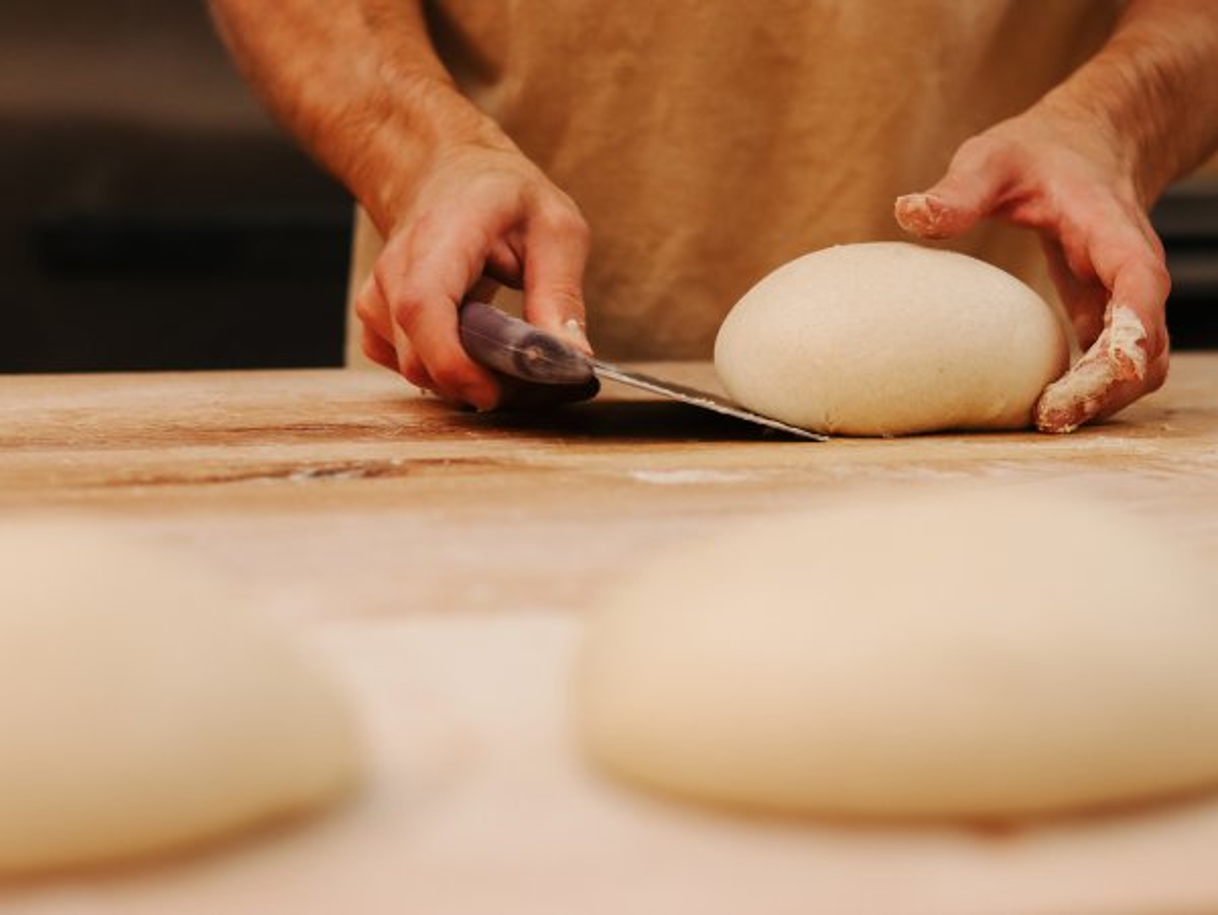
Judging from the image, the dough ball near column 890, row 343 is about six inches long.
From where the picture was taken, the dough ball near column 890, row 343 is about forty-five inches away.
